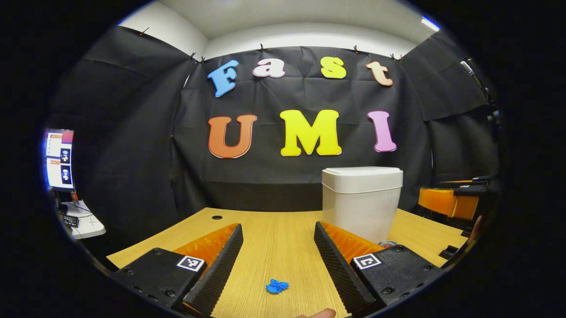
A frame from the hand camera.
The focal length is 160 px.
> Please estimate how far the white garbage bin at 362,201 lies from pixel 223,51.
Measured in 3D, the distance from the white garbage bin at 362,201 to pixel 223,51 is 134.2 centimeters.
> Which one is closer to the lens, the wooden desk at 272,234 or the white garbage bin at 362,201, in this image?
Checking the wooden desk at 272,234 against the white garbage bin at 362,201, the one with less depth is the white garbage bin.
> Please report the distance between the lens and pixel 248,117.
The range from the camera to pixel 248,117 is 81.6 centimeters.
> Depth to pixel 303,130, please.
Pixel 303,130 lies at roughly 80.9 centimeters from the camera.
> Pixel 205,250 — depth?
From where the picture was taken, pixel 205,250 is about 8.4 centimeters away.
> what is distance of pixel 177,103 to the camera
Pixel 177,103 lies at roughly 74.2 centimeters from the camera.
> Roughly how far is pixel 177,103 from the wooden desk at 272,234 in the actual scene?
In the real scene, pixel 177,103 and the wooden desk at 272,234 are separated by 97.1 centimeters, point to point.
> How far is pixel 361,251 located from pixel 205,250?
The distance from pixel 361,251 to pixel 205,250 is 11.3 centimeters.
